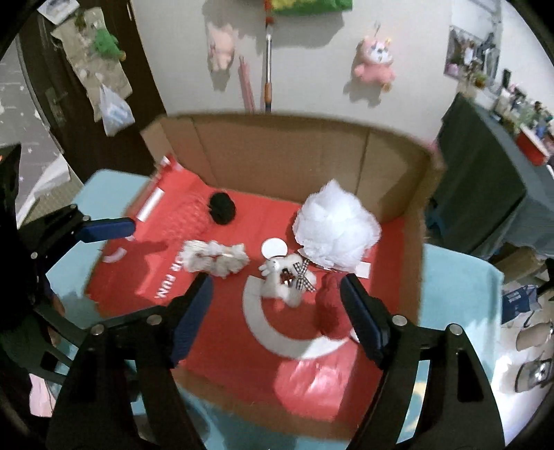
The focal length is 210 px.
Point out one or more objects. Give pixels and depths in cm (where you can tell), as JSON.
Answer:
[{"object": "pale blue counter", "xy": [457, 277]}, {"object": "checked bow", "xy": [287, 277], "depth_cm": 22.8}]

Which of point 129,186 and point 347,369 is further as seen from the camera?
point 129,186

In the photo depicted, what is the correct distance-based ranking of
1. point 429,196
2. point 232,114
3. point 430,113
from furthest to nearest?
point 430,113 > point 232,114 > point 429,196

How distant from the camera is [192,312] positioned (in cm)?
8.1

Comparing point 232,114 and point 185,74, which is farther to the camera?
point 185,74

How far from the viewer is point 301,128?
202mm

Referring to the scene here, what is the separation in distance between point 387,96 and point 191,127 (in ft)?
3.132

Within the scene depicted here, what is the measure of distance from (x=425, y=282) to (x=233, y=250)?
0.244m

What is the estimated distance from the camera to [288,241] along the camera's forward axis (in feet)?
0.878

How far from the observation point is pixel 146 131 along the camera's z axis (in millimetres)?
244

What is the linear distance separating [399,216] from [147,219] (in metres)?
0.348

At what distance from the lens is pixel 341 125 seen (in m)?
0.182

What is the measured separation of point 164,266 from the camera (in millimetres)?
263

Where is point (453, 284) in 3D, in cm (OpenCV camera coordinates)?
(23.7, 8.6, 20.2)

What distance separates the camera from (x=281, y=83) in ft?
3.089

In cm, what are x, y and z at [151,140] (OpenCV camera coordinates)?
(-17.9, -11.7, 25.7)

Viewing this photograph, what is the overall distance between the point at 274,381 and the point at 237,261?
0.461ft

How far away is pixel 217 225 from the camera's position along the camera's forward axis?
29.4 centimetres
